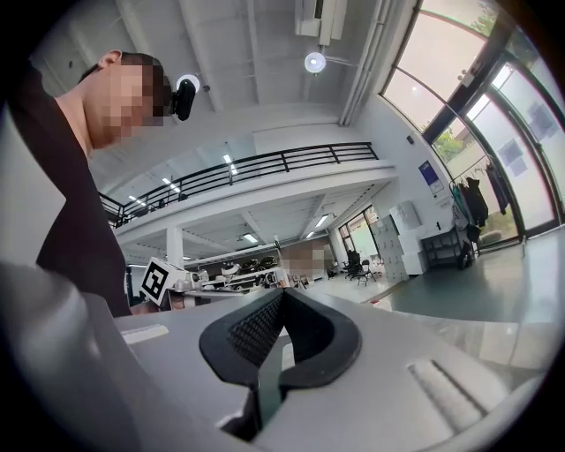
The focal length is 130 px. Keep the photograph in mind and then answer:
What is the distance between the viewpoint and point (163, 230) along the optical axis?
2.32 meters

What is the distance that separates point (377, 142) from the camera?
9.621ft

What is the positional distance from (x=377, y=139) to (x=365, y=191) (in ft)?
5.35

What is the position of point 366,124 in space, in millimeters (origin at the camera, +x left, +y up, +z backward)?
(-2442, 2933, -3039)

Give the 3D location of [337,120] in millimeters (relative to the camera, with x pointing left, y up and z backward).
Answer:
(-1758, 3381, -3592)

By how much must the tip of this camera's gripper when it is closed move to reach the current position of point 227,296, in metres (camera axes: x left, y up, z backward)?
(0.090, -0.071, -0.093)

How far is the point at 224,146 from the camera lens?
4397 mm

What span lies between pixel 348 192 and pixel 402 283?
282.3 cm

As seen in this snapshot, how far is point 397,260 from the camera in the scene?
273.3 centimetres

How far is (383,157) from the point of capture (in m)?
2.92

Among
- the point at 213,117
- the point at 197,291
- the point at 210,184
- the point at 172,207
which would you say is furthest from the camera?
the point at 213,117

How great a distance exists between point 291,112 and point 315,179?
9.308ft

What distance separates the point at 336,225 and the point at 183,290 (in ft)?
19.61

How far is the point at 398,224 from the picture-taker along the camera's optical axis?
8.713ft

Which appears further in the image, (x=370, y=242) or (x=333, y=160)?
(x=370, y=242)

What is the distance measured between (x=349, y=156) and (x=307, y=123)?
175.6 cm

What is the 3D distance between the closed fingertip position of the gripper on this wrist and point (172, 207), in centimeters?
323.4

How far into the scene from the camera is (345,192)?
3.66 metres

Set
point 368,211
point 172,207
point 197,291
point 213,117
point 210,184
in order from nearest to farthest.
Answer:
1. point 197,291
2. point 172,207
3. point 210,184
4. point 213,117
5. point 368,211

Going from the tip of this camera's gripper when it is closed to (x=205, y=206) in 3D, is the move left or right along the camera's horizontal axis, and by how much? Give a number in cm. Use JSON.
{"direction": "left", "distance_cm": 156.3}

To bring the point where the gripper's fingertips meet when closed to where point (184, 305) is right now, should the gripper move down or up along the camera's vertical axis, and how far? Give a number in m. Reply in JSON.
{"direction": "down", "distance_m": 0.089}

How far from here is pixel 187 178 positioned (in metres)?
2.80

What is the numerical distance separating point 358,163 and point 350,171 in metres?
0.34

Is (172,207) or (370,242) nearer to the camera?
(172,207)

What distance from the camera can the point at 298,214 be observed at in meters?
4.33

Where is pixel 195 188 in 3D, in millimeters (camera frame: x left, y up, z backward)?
(2211, 859, -2914)

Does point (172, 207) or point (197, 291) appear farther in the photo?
point (172, 207)
